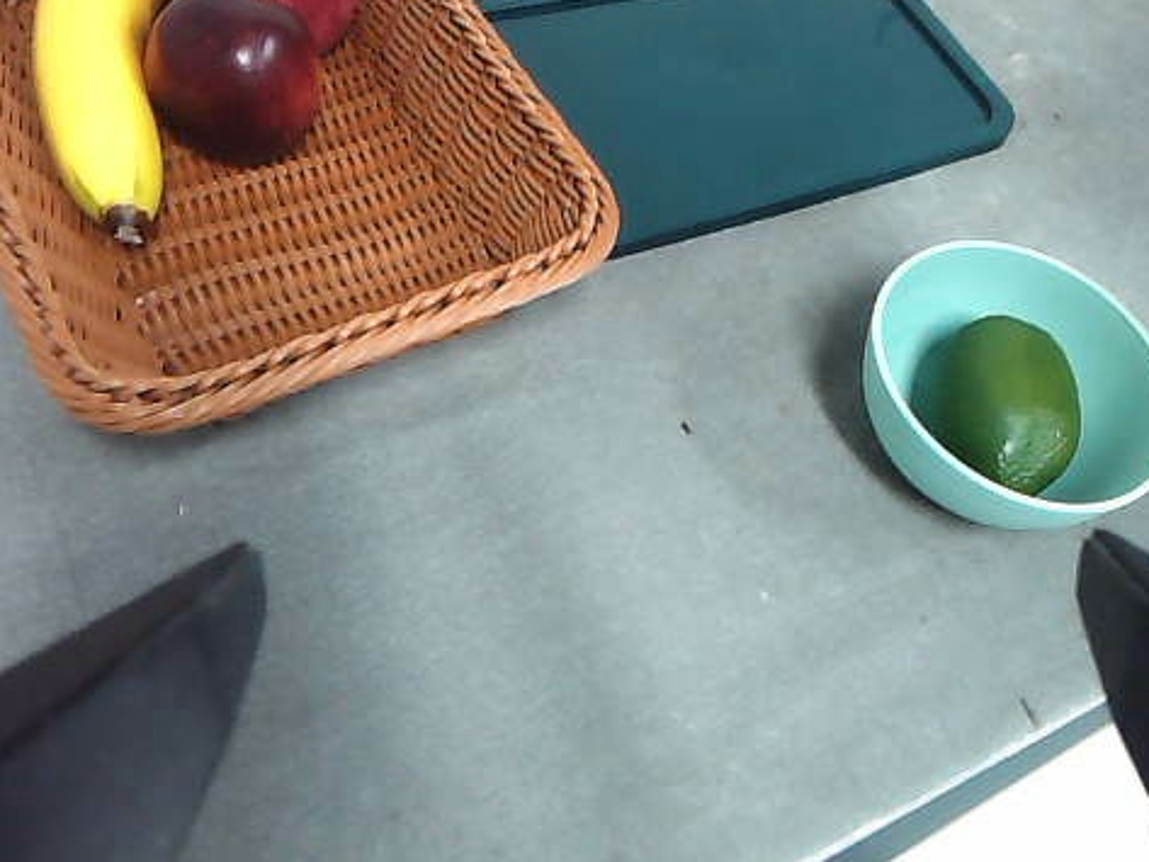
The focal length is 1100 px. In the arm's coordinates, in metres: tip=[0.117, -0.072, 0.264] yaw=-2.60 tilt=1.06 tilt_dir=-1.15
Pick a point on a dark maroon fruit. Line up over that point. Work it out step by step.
Dark maroon fruit: pixel (234, 71)
Spot straight below the gripper: below the picture
Gap right in the picture ≈ -0.130 m
Gap up in the picture ≈ 0.269 m
Picture right, in the arm's axes = (cos(yaw), sin(yaw)) = (cos(-2.60), sin(-2.60)) = (-0.857, -0.516)
Picture up, in the arm's axes = (-sin(yaw), cos(yaw)) = (0.516, -0.857)
Move = gap right × picture right + gap up × picture up = -0.130 × (-0.857, -0.516) + 0.269 × (0.516, -0.857) = (0.250, -0.163) m
Goal = tip + move = (0.117, -0.072) + (0.250, -0.163) = (0.367, -0.235) m
Distance to move = √(0.250² + (-0.163)²) = 0.298 m
Lined up already (within 0.02 m)? 0.298 ≥ 0.02, so no
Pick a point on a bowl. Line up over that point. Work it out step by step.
Bowl: pixel (1125, 460)
Spot straight below the gripper: below the picture
Gap right in the picture ≈ 0.214 m
Gap up in the picture ≈ 0.163 m
Picture right, in the arm's axes = (cos(yaw), sin(yaw)) = (cos(-2.60), sin(-2.60)) = (-0.857, -0.516)
Picture up, in the arm's axes = (-sin(yaw), cos(yaw)) = (0.516, -0.857)
Move = gap right × picture right + gap up × picture up = 0.214 × (-0.857, -0.516) + 0.163 × (0.516, -0.857) = (-0.099, -0.250) m
Goal = tip + move = (0.117, -0.072) + (-0.099, -0.250) = (0.018, -0.322) m
Distance to move = √((-0.099)² + (-0.250)²) = 0.269 m
Lined up already (within 0.02 m)? 0.269 ≥ 0.02, so no
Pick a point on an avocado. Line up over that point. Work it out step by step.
Avocado: pixel (999, 401)
Spot straight below the gripper: below the picture
Gap right in the picture ≈ 0.164 m
Gap up in the picture ≈ 0.180 m
Picture right, in the arm's axes = (cos(yaw), sin(yaw)) = (cos(-2.60), sin(-2.60)) = (-0.857, -0.516)
Picture up, in the arm's axes = (-sin(yaw), cos(yaw)) = (0.516, -0.857)
Move = gap right × picture right + gap up × picture up = 0.164 × (-0.857, -0.516) + 0.180 × (0.516, -0.857) = (-0.048, -0.239) m
Goal = tip + move = (0.117, -0.072) + (-0.048, -0.239) = (0.069, -0.311) m
Distance to move = √((-0.048)² + (-0.239)²) = 0.244 m
Lined up already (within 0.02 m)? 0.244 ≥ 0.02, so no
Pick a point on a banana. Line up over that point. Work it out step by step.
Banana: pixel (95, 37)
Spot straight below the gripper: below the picture
Gap right in the picture ≈ -0.183 m
Gap up in the picture ≈ 0.284 m
Picture right, in the arm's axes = (cos(yaw), sin(yaw)) = (cos(-2.60), sin(-2.60)) = (-0.857, -0.516)
Picture up, in the arm's axes = (-sin(yaw), cos(yaw)) = (0.516, -0.857)
Move = gap right × picture right + gap up × picture up = -0.183 × (-0.857, -0.516) + 0.284 × (0.516, -0.857) = (0.303, -0.149) m
Goal = tip + move = (0.117, -0.072) + (0.303, -0.149) = (0.420, -0.221) m
Distance to move = √(0.303² + (-0.149)²) = 0.338 m
Lined up already (within 0.02 m)? 0.338 ≥ 0.02, so no
